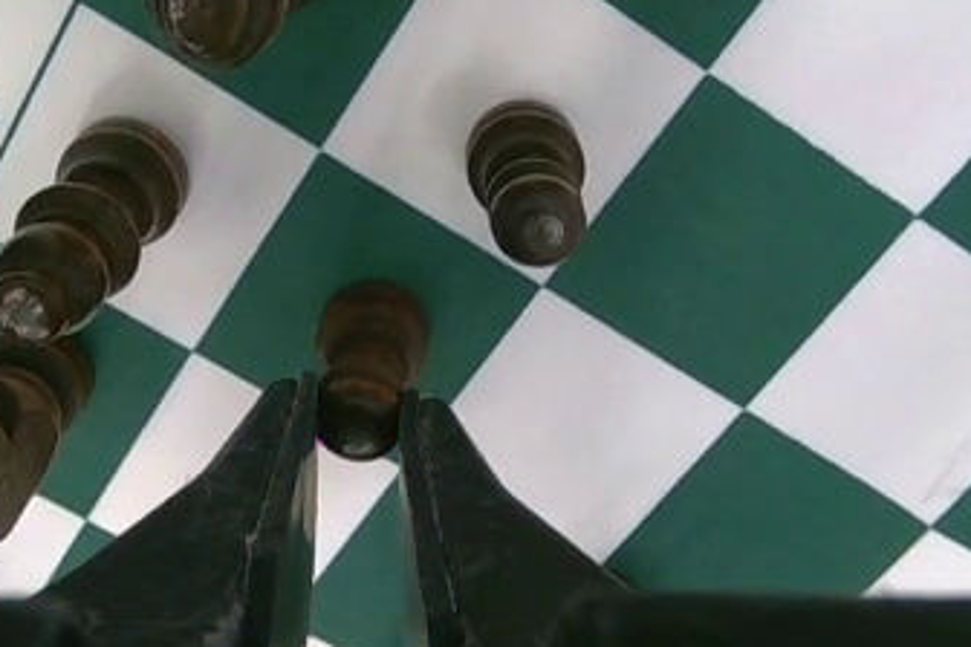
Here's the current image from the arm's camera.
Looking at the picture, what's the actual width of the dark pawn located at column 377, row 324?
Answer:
1.2 centimetres
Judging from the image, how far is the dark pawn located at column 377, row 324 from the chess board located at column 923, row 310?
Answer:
7.8 centimetres
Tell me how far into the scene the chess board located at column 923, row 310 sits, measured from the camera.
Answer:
16.0 centimetres
